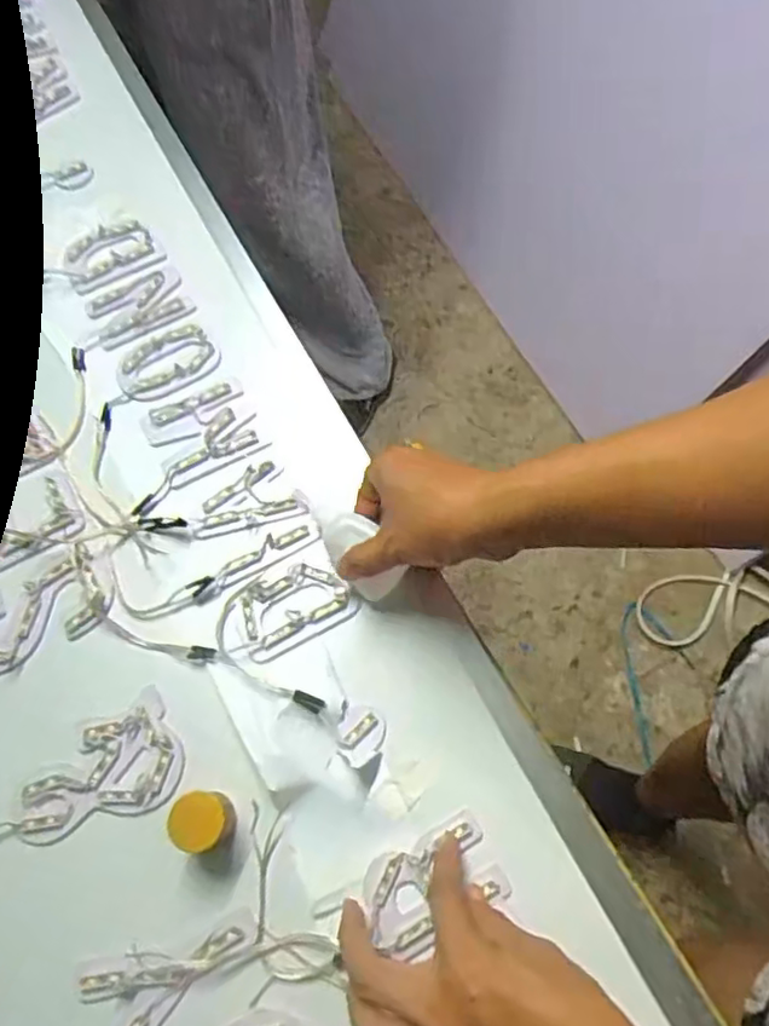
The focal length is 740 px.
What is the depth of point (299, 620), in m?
0.52
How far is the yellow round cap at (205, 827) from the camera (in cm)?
45.2
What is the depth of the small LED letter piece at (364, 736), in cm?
48.6
